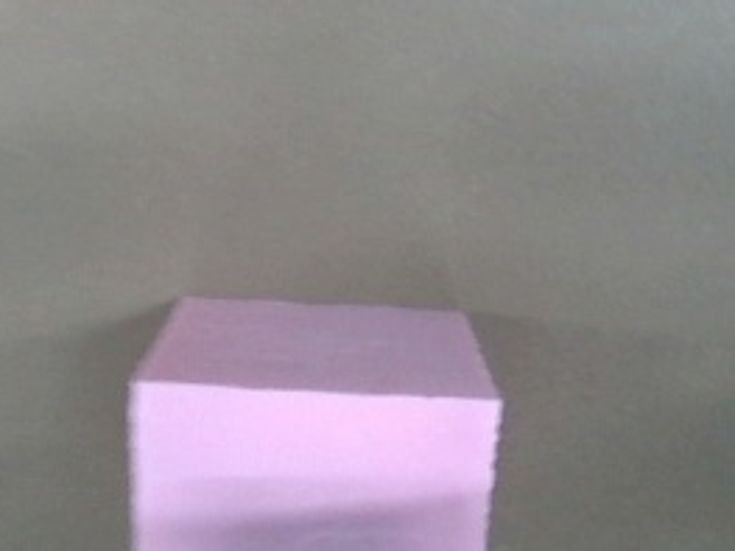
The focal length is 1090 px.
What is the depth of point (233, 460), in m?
0.18
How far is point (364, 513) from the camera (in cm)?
18.6
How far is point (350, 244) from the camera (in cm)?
23.9
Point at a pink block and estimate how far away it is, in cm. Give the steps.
Location: (314, 527)
Endpoints: (128, 497), (491, 512)
Apparent span = √((491 - 128)² + (512 - 497)²) = 363 px
True span ≈ 6.2 cm
Depth = focal length × true span / apparent span = 1090 × 6.2 / 363 = 18.6 cm
